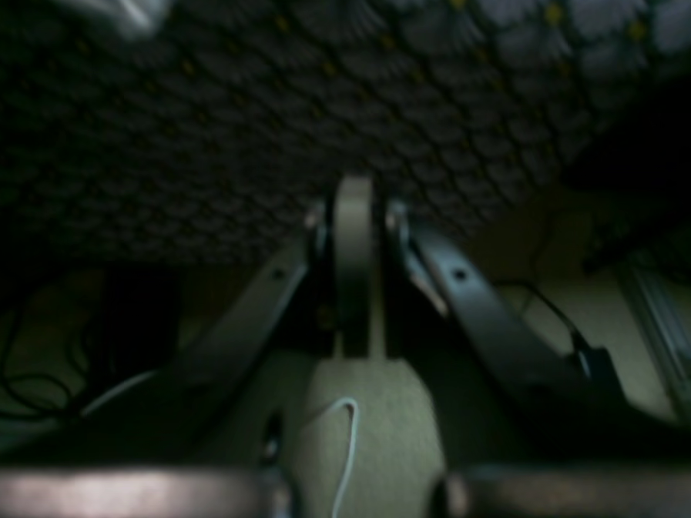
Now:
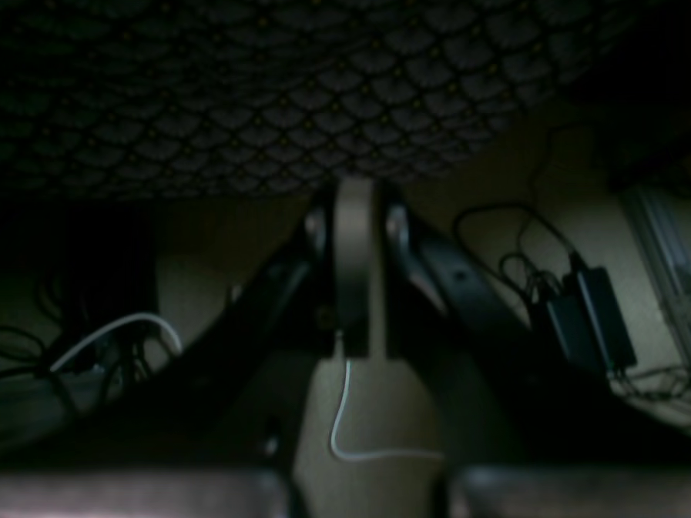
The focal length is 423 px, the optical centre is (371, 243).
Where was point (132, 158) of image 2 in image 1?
[187, 230]
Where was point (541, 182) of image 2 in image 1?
[543, 264]
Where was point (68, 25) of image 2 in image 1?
[176, 141]
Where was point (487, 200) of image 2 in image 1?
[490, 278]
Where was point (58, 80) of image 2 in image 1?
[149, 171]
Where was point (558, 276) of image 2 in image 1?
[561, 354]
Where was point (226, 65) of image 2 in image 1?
[274, 165]
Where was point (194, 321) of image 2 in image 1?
hidden
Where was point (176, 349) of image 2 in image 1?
hidden
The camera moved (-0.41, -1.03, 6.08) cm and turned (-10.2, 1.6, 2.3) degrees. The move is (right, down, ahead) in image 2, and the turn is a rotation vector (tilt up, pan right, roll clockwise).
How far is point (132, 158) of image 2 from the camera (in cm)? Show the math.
In image 1: (187, 230)
Lens distortion: small
Without the rotation = (187, 230) rotated by (10.2, -1.6, -2.3) degrees = (167, 161)
Shift in x = 167 - 132 = 35 px
Pixels from centre = 167 - 371 = -204 px
Depth = (focal length * move right - pixels from centre * move ahead) / shift = (423 * (-0.41) - (-204) * 6.08) / 35 = (-173.43 - (-1240.32)) / 35 = 1066.89 / 35 = 30.5 cm
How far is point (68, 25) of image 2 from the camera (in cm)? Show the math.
In image 1: (176, 141)
Lens distortion: small
Without the rotation = (176, 141) rotated by (10.2, -1.6, -2.3) degrees = (143, 64)
Shift in x = 143 - 68 = 75 px
Pixels from centre = 143 - 371 = -228 px
Depth = (focal length * move right - pixels from centre * move ahead) / shift = (423 * (-0.41) - (-228) * 6.08) / 75 = (-173.43 - (-1386.24)) / 75 = 1212.81 / 75 = 16.2 cm
